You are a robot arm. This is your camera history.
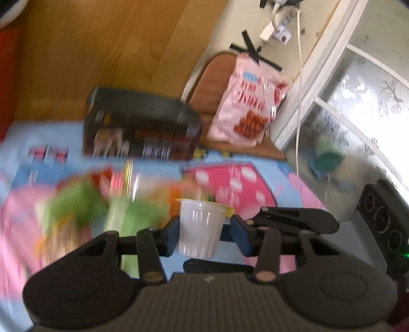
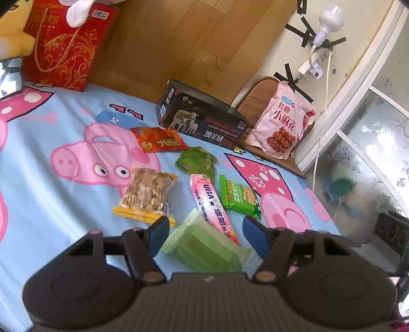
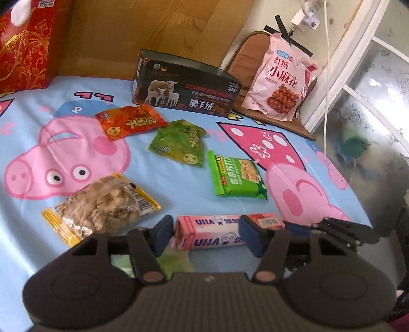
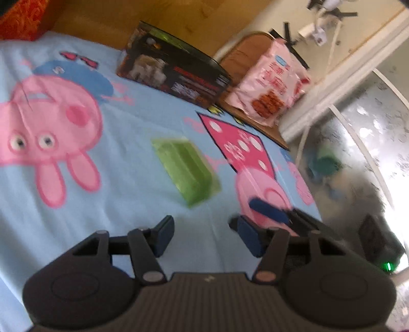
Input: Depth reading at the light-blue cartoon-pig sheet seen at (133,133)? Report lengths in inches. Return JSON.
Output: {"answer_in": 7.9}
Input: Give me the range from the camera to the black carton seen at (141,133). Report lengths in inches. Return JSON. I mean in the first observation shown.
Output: {"answer_in": 11.0}
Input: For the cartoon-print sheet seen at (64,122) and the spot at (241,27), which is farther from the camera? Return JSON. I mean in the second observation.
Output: {"answer": "spot at (241,27)"}
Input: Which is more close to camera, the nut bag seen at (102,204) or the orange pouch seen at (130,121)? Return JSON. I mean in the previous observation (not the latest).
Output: {"answer": "nut bag"}
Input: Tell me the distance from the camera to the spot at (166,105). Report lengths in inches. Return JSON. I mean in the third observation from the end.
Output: {"answer_in": 14.2}
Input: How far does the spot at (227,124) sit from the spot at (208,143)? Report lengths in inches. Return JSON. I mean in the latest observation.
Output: {"answer_in": 4.7}
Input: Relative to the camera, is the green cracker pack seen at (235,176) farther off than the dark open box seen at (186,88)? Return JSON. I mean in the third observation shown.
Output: {"answer": false}
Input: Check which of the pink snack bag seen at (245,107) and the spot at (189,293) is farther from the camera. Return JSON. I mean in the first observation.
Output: {"answer": "pink snack bag seen at (245,107)"}
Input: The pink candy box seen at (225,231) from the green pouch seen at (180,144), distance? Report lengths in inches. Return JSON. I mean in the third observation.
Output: {"answer_in": 5.4}
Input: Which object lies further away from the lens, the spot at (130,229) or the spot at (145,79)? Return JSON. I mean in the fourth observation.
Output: {"answer": "spot at (145,79)"}
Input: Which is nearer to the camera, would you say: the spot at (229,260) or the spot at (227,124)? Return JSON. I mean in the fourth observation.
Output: {"answer": "spot at (229,260)"}
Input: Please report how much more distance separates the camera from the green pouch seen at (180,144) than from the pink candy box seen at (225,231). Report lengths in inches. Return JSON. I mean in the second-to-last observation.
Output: {"answer_in": 3.8}
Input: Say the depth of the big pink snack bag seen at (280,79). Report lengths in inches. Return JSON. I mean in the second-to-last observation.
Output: {"answer_in": 16.9}
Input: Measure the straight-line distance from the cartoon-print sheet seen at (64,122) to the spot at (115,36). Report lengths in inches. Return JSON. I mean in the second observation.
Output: {"answer_in": 11.4}
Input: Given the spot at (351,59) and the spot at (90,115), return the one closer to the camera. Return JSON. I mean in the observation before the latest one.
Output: {"answer": "spot at (90,115)"}
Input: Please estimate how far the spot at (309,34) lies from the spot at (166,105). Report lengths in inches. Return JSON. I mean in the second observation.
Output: {"answer_in": 21.4}
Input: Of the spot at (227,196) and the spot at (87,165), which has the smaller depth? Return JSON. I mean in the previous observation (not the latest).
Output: {"answer": "spot at (87,165)"}
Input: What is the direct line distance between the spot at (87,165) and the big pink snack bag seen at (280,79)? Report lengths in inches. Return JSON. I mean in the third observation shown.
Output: {"answer_in": 18.6}
